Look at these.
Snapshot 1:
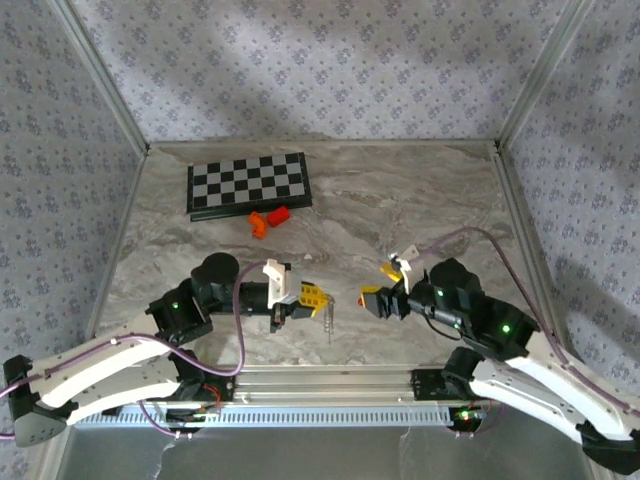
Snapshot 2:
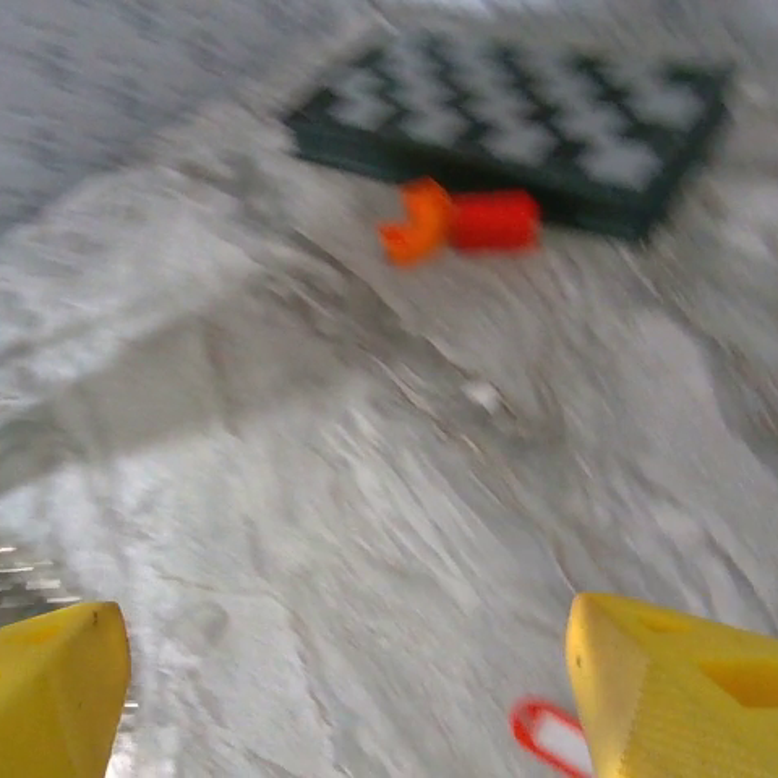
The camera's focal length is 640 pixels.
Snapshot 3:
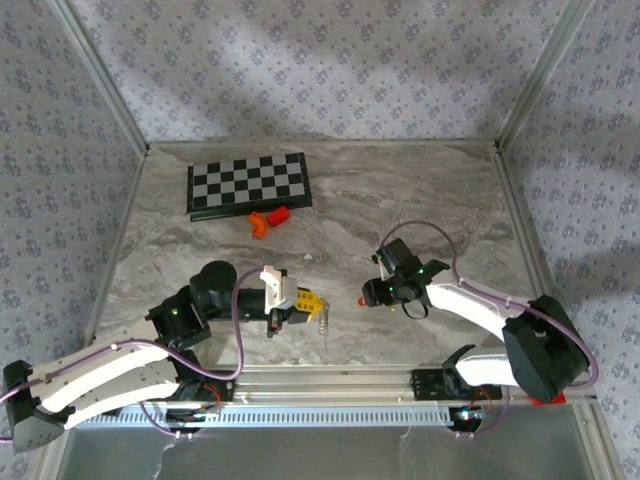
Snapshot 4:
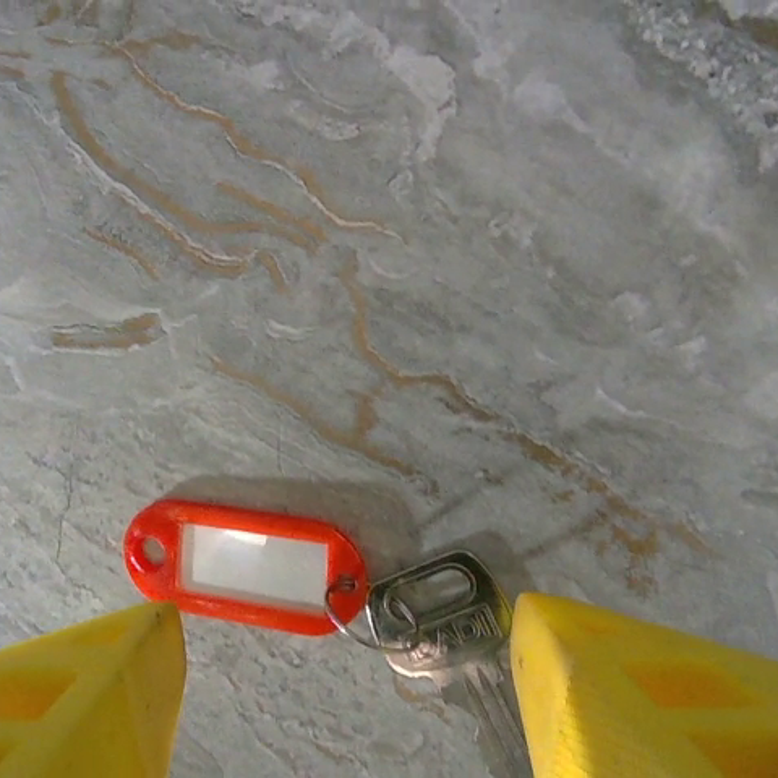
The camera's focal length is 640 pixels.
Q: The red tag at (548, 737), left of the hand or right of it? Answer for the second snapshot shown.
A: right
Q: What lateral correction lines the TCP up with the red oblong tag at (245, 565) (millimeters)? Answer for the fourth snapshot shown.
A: 19 mm to the left
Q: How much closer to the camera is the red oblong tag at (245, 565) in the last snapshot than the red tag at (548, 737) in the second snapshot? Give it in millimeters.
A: 162 mm
